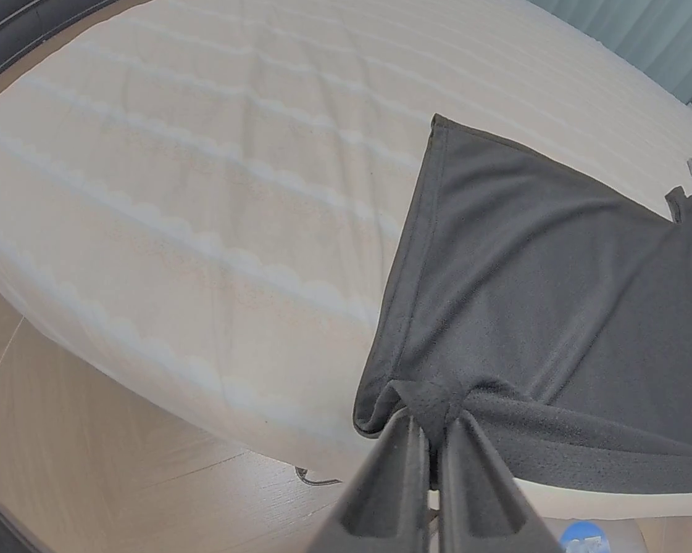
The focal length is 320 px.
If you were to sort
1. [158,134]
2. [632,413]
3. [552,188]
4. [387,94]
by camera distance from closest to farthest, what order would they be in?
[632,413] → [158,134] → [552,188] → [387,94]

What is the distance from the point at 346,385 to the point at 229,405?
73 mm

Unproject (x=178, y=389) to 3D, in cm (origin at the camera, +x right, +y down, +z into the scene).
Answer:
(-10.9, 7.2, 19.9)

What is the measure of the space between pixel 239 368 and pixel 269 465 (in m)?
0.440

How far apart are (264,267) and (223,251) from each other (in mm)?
31

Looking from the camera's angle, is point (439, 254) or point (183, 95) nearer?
point (439, 254)

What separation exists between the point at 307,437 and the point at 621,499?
23.9 centimetres

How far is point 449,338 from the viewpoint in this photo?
0.205 m

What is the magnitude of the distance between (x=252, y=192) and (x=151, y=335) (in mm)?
122

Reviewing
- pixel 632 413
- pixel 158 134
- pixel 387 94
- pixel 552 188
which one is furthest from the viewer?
pixel 387 94

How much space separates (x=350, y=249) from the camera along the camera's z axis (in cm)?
23.4

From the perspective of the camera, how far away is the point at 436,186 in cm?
26.9

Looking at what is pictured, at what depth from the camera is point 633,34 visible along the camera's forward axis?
843 millimetres

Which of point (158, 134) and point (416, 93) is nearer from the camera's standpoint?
point (158, 134)

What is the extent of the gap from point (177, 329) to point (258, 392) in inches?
2.52

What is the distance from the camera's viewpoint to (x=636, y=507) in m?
0.152

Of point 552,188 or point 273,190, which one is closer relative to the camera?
point 273,190

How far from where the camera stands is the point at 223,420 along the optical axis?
201mm

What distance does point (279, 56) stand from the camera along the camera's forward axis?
0.337 meters

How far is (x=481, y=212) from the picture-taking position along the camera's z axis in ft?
0.855

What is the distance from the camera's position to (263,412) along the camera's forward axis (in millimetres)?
191

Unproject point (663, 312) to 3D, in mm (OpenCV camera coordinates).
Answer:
(329, 48, 233)

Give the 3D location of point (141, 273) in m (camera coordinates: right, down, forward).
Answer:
(-0.139, 0.000, 0.209)
